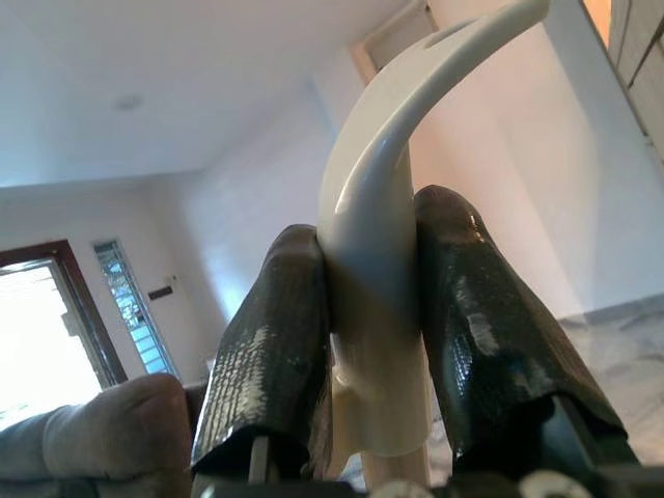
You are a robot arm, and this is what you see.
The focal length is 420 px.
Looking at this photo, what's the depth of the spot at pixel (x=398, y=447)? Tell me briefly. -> Somewhere near 10.0 cm.
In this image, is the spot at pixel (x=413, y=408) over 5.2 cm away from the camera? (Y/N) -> Y
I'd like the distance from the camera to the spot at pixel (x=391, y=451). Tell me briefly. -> I'd estimate 10.1 cm.
